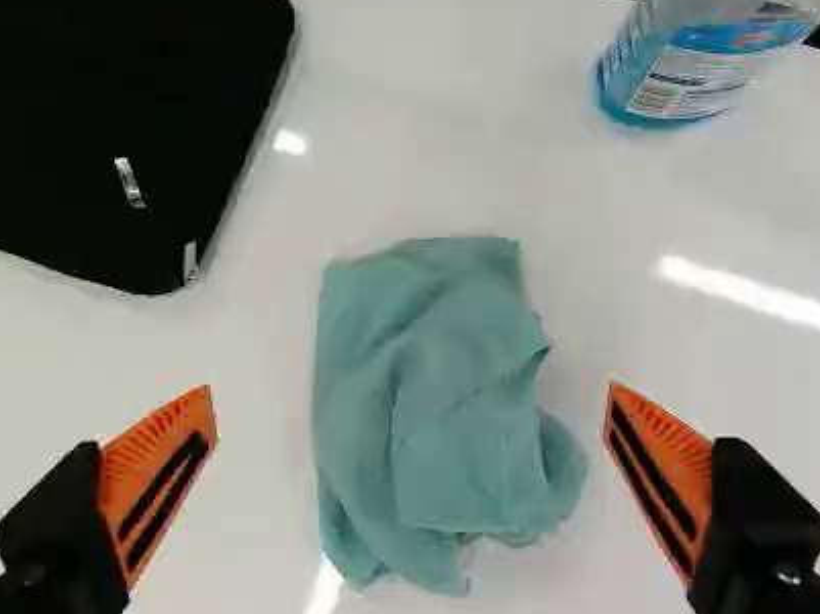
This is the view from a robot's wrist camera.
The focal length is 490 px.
The black case at (31, 56) vs the green towel at (440, 453): smaller in real life is the green towel.
In image terms, the vertical direction the black case at (31, 56) must move to reach the green towel at (440, 453) is down.
With respect to the black case at (31, 56), the green towel at (440, 453) is positioned to the right in the frame.
